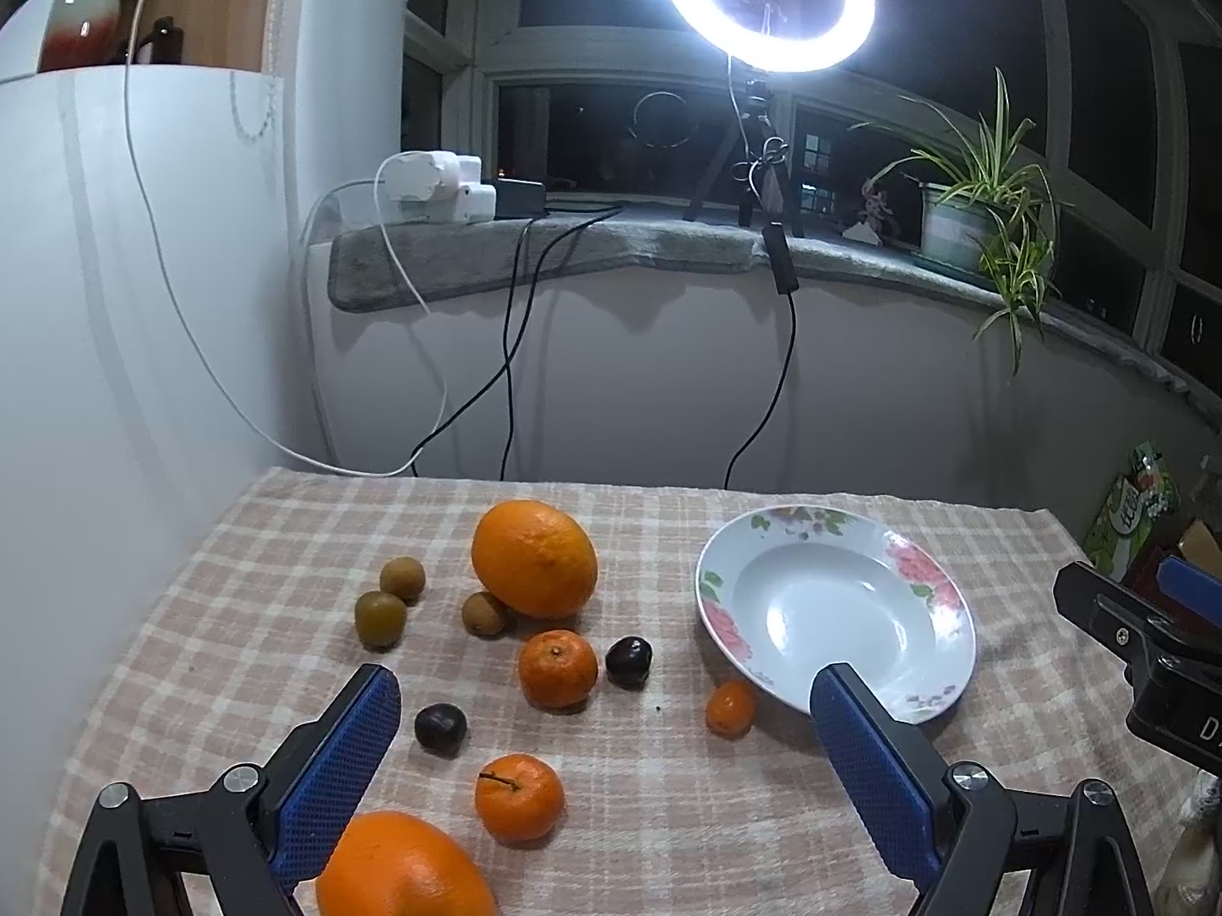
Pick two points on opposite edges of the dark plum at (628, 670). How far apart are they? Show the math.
Actual span ≈ 2.8 cm
Endpoints: (628, 636), (628, 689)
Span in pixels = 689 − 636 = 53 px
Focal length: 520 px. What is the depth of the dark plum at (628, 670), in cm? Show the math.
Depth = focal length × actual span ÷ span in pixels = 520 × 2.8 ÷ 53 = 27.5 cm
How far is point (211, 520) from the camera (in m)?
0.35
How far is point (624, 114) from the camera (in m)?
0.95
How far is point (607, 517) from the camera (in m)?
0.39
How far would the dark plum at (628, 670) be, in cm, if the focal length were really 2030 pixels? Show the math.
Depth = focal length × actual span ÷ span in pixels = 2030 × 2.8 ÷ 53 = 107.2 cm
